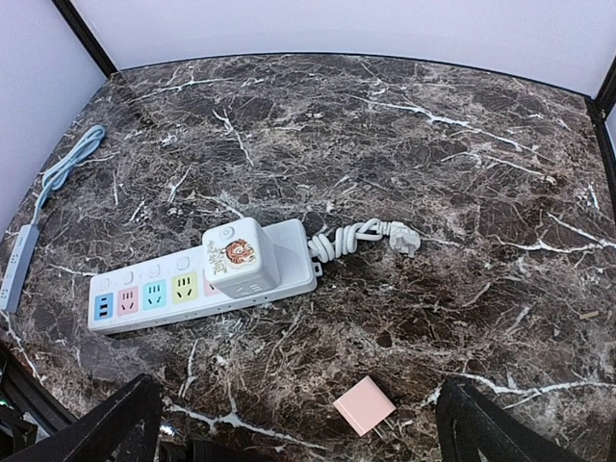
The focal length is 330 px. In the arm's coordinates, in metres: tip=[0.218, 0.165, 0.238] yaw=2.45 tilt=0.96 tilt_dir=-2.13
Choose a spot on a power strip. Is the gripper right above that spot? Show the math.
Power strip: pixel (166, 289)
Spot straight below the gripper: (345, 397)
Gap right in the image ~ -0.198 m
Gap up in the image ~ 0.115 m
Image right, in the arm's axes = (cos(yaw), sin(yaw)) = (cos(2.45), sin(2.45)) = (-0.770, 0.638)
Image up, in the arm's axes = (-sin(yaw), cos(yaw)) = (-0.638, -0.770)
Move = gap right * image right + gap up * image up = -0.198 * (-0.770, 0.638) + 0.115 * (-0.638, -0.770) = (0.079, -0.215) m
New position = tip + move = (0.218, 0.165) + (0.079, -0.215) = (0.297, -0.050) m
Distance to move = sqrt(0.079**2 + (-0.215)**2) = 0.229 m
Lined up (within 0.02 m)? 0.229 >= 0.02, so no
